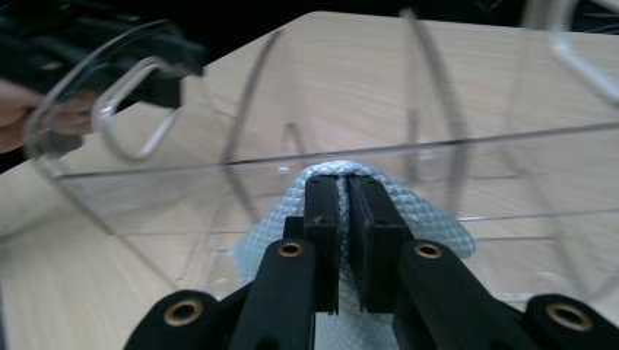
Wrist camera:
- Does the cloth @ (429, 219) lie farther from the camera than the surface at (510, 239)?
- nope
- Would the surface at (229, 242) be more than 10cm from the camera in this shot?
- yep
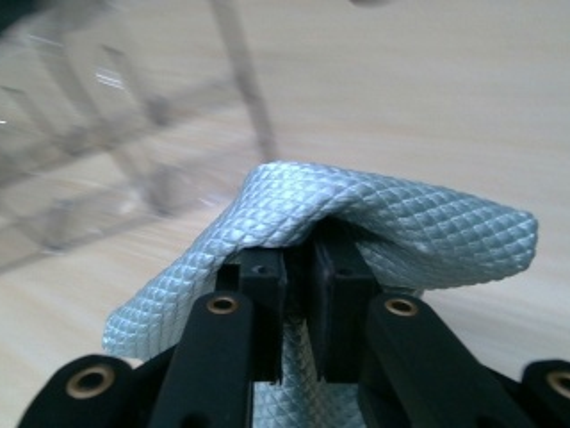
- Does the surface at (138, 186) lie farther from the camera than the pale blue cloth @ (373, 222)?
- yep
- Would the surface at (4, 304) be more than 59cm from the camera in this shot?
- nope
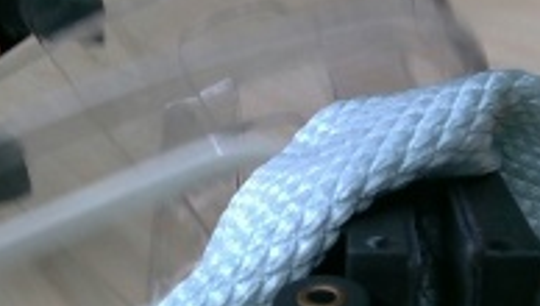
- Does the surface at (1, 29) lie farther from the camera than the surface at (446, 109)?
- yep
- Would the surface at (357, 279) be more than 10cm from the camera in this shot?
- nope
